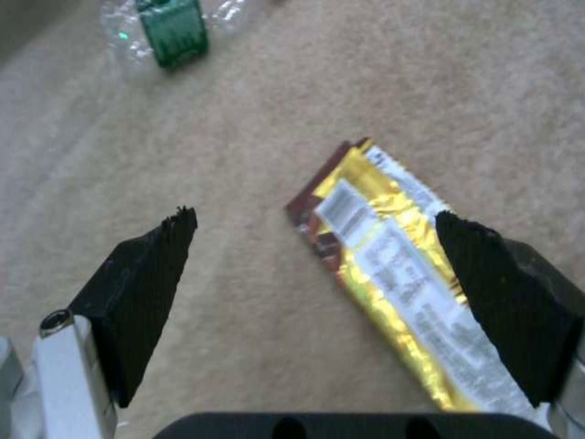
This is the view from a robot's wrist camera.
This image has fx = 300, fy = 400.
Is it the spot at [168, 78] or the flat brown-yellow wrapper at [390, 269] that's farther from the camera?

the spot at [168, 78]

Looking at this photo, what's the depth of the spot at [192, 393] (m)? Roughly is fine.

approx. 0.18 metres

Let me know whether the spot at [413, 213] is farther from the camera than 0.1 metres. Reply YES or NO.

YES

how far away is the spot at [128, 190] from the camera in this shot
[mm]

approx. 252 millimetres

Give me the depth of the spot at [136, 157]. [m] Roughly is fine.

approx. 0.27 metres

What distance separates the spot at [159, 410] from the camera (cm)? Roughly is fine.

approx. 18 centimetres

